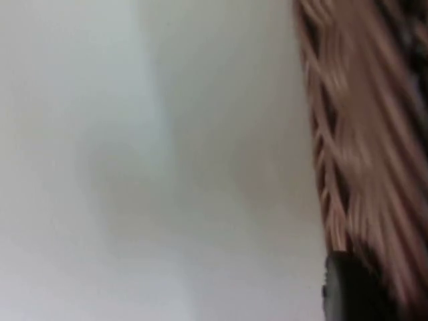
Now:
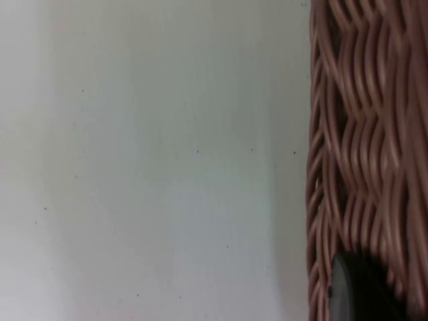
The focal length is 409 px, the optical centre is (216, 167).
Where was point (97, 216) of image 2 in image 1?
out of view
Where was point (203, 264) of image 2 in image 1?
out of view
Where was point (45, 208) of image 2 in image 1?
out of view
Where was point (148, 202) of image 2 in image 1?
out of view
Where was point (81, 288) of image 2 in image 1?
out of view
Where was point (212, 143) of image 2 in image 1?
out of view
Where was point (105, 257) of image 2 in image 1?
out of view
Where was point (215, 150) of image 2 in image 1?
out of view
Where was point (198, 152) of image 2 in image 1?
out of view
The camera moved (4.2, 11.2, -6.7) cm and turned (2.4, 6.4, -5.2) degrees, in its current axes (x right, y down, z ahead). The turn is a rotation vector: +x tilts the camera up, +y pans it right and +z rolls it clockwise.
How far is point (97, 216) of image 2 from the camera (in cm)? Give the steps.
In image 1: out of view, so can't triangulate
Depth ≈ 21.8 cm
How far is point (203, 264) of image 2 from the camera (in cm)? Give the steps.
In image 1: out of view, so can't triangulate
Depth ≈ 24.3 cm
